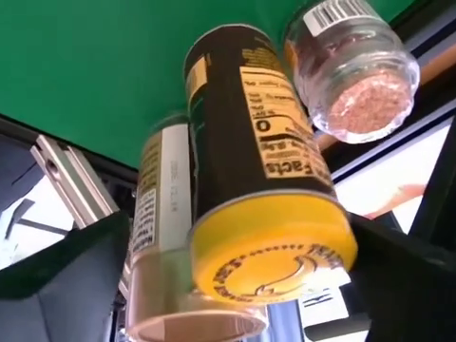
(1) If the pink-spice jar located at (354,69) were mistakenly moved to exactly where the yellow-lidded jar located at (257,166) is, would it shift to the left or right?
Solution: Left.
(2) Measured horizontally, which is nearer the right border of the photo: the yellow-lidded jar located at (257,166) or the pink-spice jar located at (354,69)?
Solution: The pink-spice jar.
